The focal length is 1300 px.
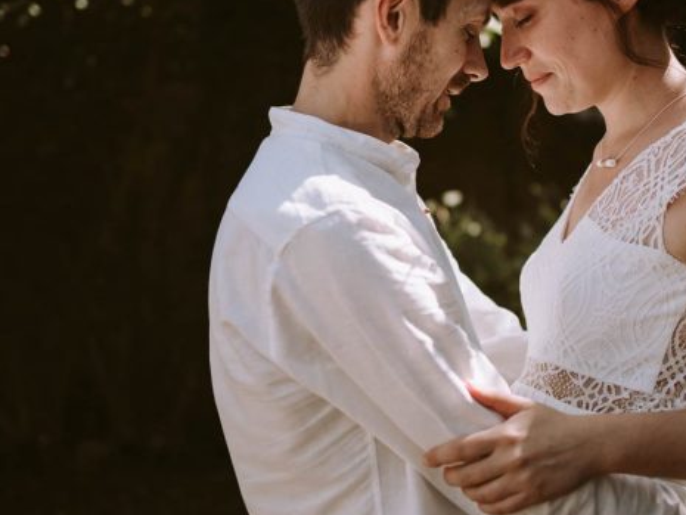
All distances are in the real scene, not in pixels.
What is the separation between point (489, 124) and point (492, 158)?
349 millimetres

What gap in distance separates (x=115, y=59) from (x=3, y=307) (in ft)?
5.72

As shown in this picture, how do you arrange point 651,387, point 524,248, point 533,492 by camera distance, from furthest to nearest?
1. point 524,248
2. point 651,387
3. point 533,492

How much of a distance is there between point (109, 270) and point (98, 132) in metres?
0.86

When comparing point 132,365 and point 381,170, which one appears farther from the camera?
point 132,365

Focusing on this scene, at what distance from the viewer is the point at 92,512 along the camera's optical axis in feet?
22.6

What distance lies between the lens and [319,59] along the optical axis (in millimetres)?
2019

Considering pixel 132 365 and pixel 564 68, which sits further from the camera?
pixel 132 365

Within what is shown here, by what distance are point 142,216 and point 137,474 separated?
5.21ft

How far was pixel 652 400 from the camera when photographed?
211cm

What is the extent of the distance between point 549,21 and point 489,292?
199 inches

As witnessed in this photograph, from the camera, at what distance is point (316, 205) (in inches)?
69.5

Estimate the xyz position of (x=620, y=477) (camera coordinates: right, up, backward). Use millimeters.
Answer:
(384, -304, -1814)

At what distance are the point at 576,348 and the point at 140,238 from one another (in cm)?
607

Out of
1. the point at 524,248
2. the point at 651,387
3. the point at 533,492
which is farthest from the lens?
the point at 524,248

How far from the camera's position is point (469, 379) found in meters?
1.79

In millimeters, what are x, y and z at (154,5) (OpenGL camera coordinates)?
(-1064, 1422, -7294)

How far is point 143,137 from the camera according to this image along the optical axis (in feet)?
26.3

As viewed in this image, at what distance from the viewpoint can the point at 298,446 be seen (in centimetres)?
190

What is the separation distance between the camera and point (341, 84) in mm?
1991

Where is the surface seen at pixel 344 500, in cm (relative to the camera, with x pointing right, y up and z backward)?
(0, -35, -189)

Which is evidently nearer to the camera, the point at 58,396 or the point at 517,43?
the point at 517,43

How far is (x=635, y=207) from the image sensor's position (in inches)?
85.5
